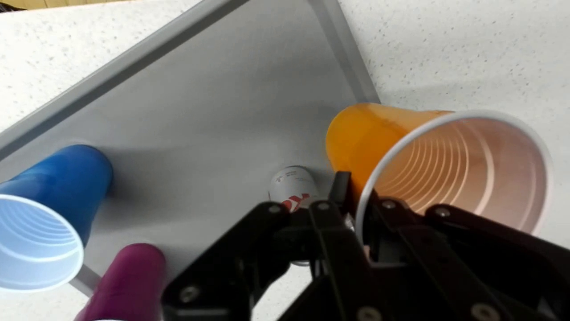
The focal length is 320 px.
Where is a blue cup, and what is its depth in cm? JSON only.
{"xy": [52, 196], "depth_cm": 24.0}
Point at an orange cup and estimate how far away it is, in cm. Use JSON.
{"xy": [464, 159], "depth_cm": 19.9}
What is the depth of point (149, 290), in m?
0.343
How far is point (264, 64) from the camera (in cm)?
32.4
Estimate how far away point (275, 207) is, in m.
0.127
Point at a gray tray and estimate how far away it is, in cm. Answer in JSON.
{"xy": [206, 110], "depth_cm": 33.6}
